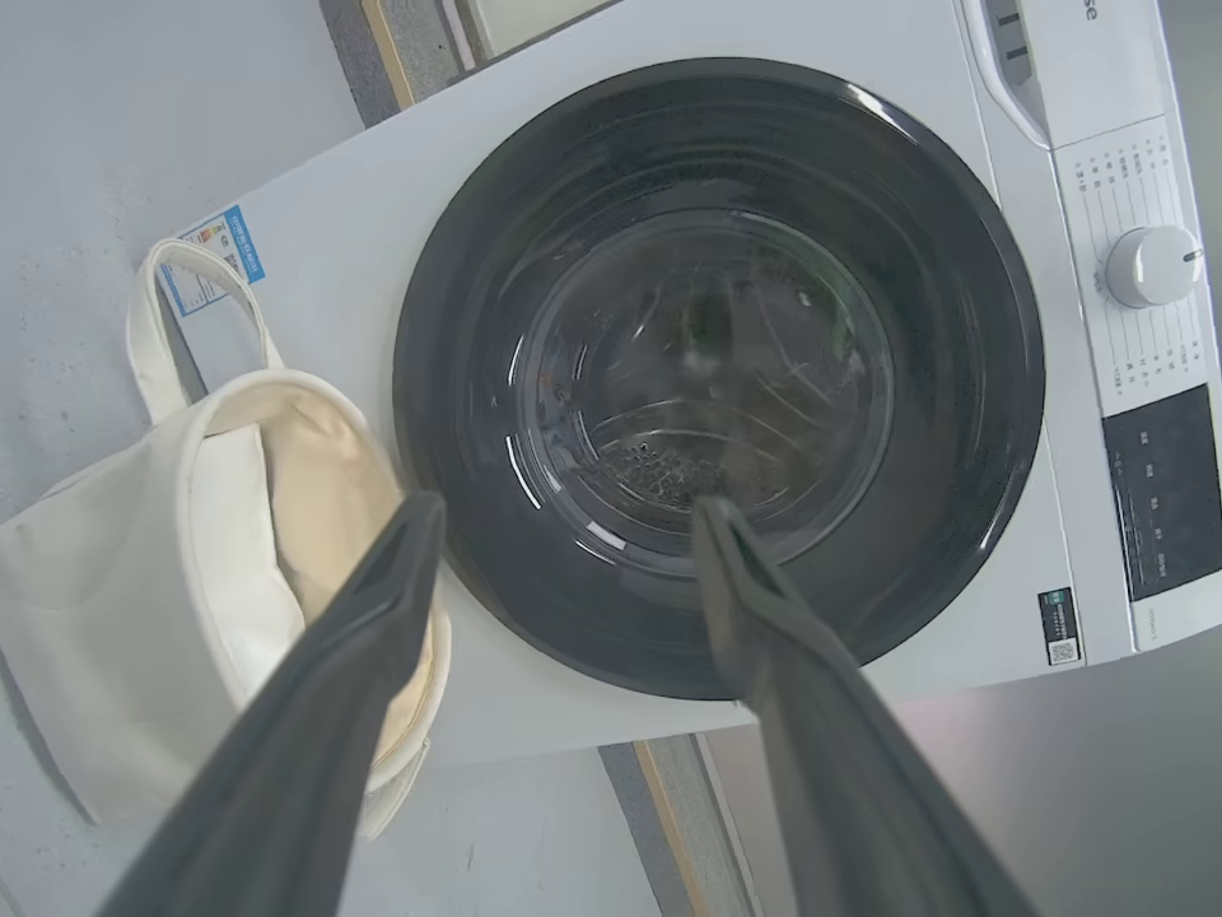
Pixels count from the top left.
Would you say the white knob is wider than 0.035m?
yep
Which one is closer to the lens, the basket or the control panel, in this image? Use a full sentence.
Measured from the camera, the closer of the basket and the control panel is the basket.
What distance is the door from the camera at? In m, please. Use a full sentence.
From the viewpoint of this photo, the door is 0.430m away.
